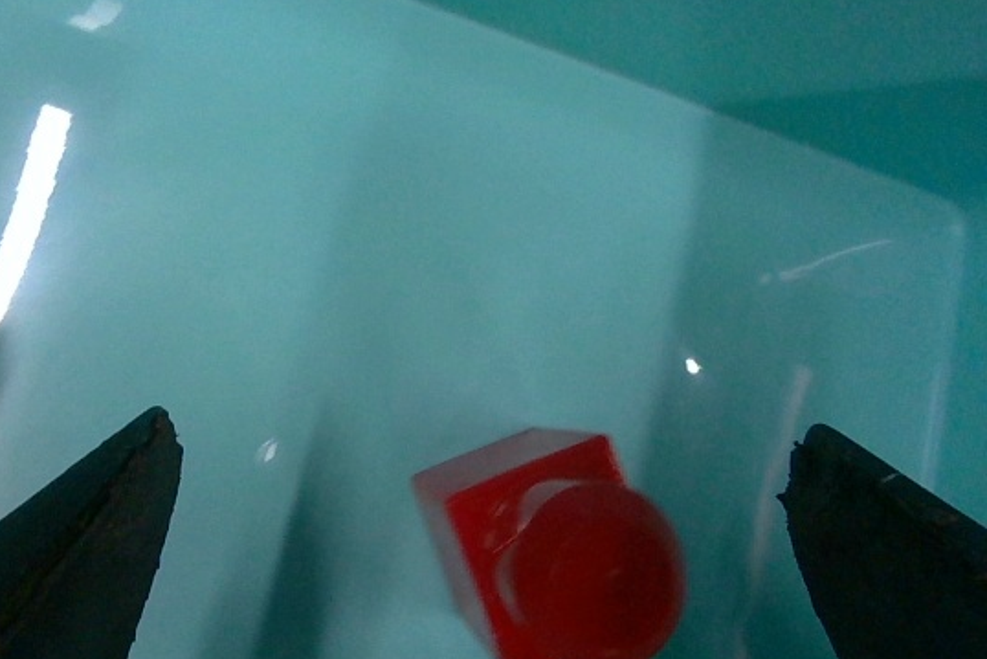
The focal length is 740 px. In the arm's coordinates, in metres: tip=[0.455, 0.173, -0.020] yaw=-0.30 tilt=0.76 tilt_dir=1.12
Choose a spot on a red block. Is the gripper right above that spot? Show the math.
Red block: pixel (558, 553)
Spot straight below the gripper: (418, 452)
Offset right in the image: about 0.009 m
Offset up in the image: about -0.012 m
Image right, in the arm's axes = (cos(yaw), sin(yaw)) = (cos(-0.30), sin(-0.30)) = (0.955, -0.296)
Image up, in the arm's axes = (-sin(yaw), cos(yaw)) = (0.296, 0.955)
Move = offset right * image right + offset up * image up = 0.009 * (0.955, -0.296) + (-0.012) * (0.296, 0.955) = (0.005, -0.014) m
Target = tip + move = (0.455, 0.173) + (0.005, -0.014) = (0.460, 0.159) m
Length of the move = sqrt(0.005^2 + (-0.014)^2) = 0.015 m
Lined up (within 0.02 m)? 0.015 < 0.02, so yes
